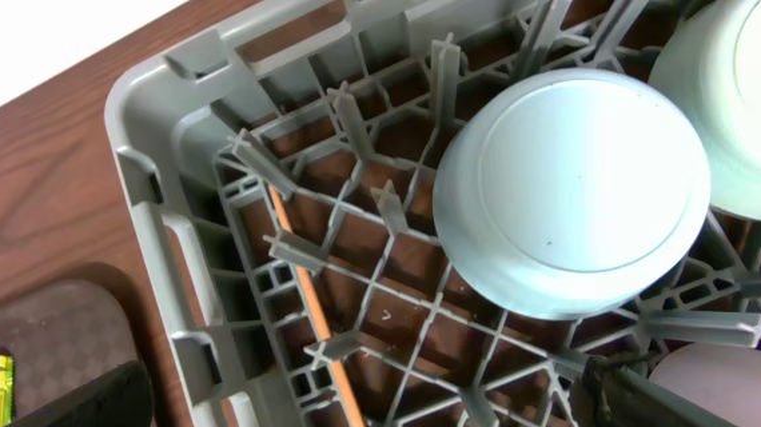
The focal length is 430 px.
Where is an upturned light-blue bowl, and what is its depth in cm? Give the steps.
Pixel: (572, 194)
Edges: (490, 103), (651, 283)
Apparent span = √((651 − 490)² + (283 − 103)²) = 241 px
Physical span ≈ 9.8 cm
Depth = focal length × physical span / apparent span = 430 × 9.8 / 241 = 17.5 cm
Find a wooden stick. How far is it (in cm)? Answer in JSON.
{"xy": [321, 320], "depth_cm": 25.6}
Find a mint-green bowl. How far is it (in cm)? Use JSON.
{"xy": [748, 108], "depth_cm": 17.3}
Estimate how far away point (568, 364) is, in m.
0.23
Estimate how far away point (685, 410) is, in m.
0.07
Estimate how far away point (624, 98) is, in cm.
17.7
